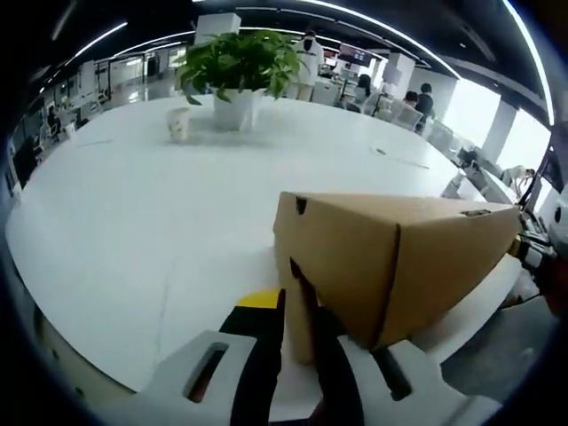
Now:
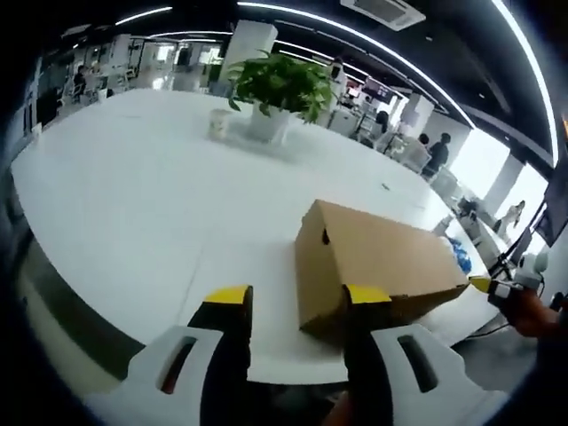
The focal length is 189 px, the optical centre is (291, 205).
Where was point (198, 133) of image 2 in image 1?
[161, 140]
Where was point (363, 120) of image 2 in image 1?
[345, 87]
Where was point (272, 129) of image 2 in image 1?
[238, 114]
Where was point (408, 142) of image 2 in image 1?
[395, 101]
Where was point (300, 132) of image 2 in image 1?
[272, 111]
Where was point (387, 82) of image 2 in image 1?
[362, 46]
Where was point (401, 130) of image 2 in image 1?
[386, 90]
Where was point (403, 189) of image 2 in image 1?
[400, 151]
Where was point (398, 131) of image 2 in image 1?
[383, 92]
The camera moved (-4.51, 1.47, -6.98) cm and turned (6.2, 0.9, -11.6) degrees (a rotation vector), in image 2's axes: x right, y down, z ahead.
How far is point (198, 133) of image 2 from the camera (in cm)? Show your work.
Same point in image 1: (161, 140)
Lens distortion: too large to triangulate
Estimated depth ≈ 50.0 cm
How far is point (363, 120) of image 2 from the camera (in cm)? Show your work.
Same point in image 1: (345, 87)
Lens distortion: too large to triangulate
Estimated depth ≈ 311.8 cm
